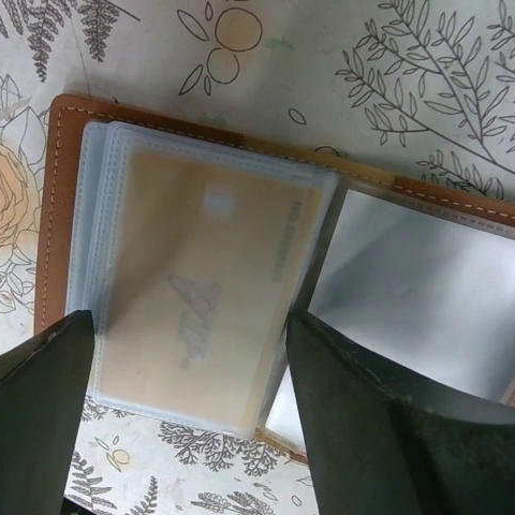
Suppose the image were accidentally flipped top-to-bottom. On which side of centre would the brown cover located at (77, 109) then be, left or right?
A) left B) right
A

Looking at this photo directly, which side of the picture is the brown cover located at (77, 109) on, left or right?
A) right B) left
B

